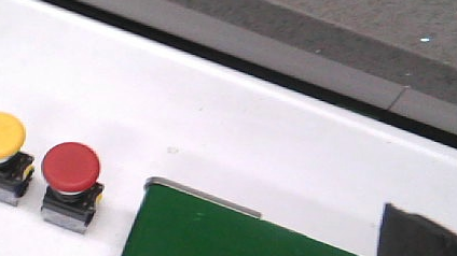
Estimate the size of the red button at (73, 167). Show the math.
Real size ≈ 3.7 cm
Opposite edges: (42, 167), (99, 167)
Apparent size = 99 - 42 = 57 px
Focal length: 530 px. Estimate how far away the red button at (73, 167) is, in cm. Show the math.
Distance from the camera = focal length × real size / apparent size = 530 × 3.7 / 57 = 34.4 cm
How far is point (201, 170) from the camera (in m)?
0.45
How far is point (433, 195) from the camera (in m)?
0.48
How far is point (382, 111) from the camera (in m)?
0.52
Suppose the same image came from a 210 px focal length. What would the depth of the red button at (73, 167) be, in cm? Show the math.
Distance from the camera = focal length × real size / apparent size = 210 × 3.7 / 57 = 13.6 cm
